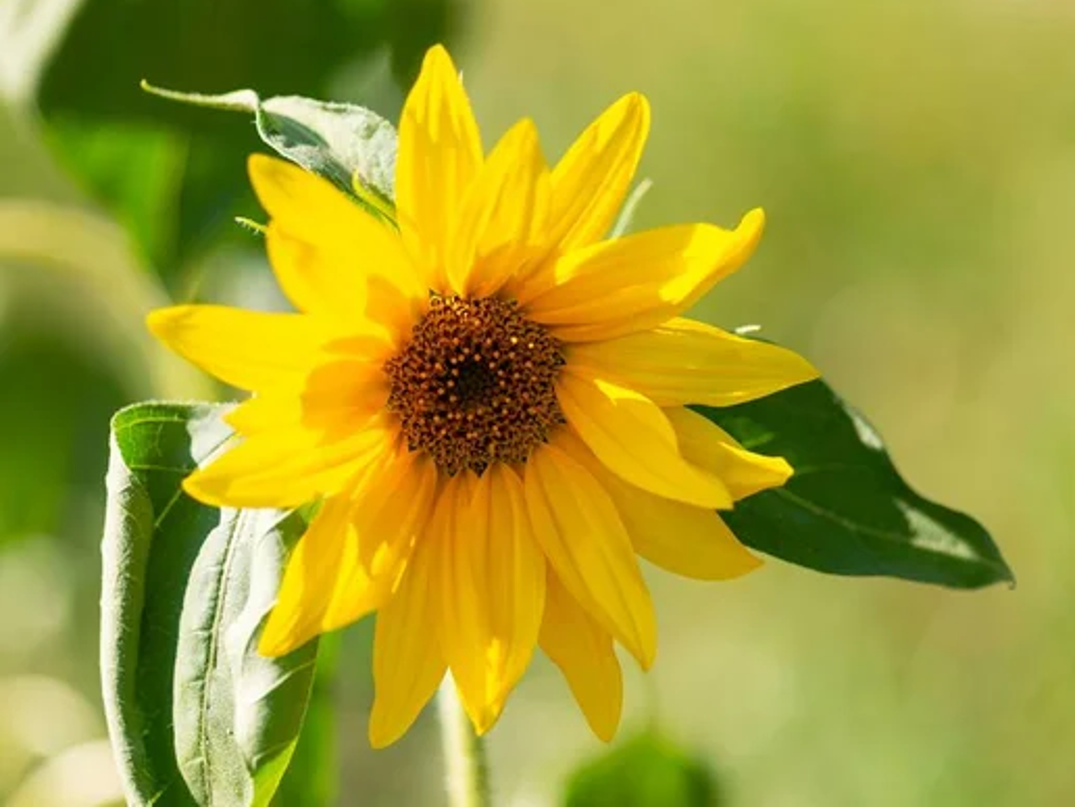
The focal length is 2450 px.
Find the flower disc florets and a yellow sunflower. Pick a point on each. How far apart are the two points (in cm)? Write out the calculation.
Flower disc florets: at (476, 384), depth ≈ 42.8 cm
Yellow sunflower: at (486, 405), depth ≈ 41.8 cm
Difference in the image plane ≈ 0.4 cm
Depth difference = 42.8 - 41.8 = 1.0 cm
Total distance = sqrt(difference in the image plane^2 + depth difference^2) = sqrt(0.4^2 + 1.0^2) = 1.1 cm
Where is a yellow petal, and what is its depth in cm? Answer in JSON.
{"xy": [490, 593], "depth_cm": 40.3}
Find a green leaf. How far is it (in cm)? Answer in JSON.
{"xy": [851, 497], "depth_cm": 40.9}
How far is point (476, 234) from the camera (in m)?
0.392
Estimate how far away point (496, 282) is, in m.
0.409
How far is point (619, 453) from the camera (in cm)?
39.7
